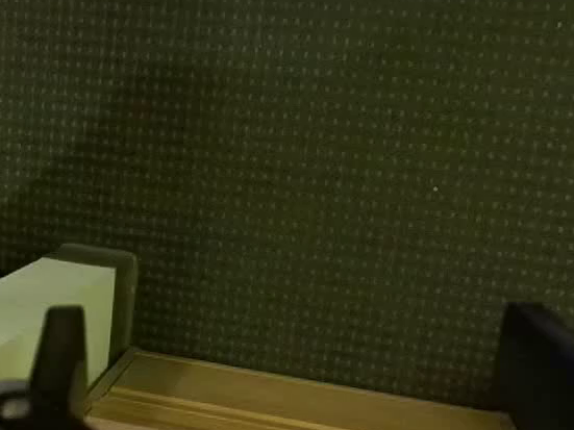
1. Estimate the camera's range to the spot at (421, 150). Roughly is fine.
1.3 m.
2. Estimate the camera's range to the spot at (288, 127). Roughly is fine.
1.4 m.
3. Estimate the camera's range to the spot at (501, 91). Roughly is fine.
1.3 m.
4. Estimate the camera's range to the spot at (120, 278). Roughly is fine.
1.4 m.
5. Estimate the camera's range to the spot at (348, 351). Roughly is fine.
1.4 m.
6. Estimate the camera's range to the spot at (400, 44). Roughly is fine.
1.3 m.
7. Work out how far the spot at (459, 222) is from the camera's viewpoint. Roughly is fine.
I'd say 1.4 m.
8. How far would I have to move to get from the spot at (501, 91) to the spot at (459, 222) in a straight line? Roughly is fine.
Around 0.2 m.
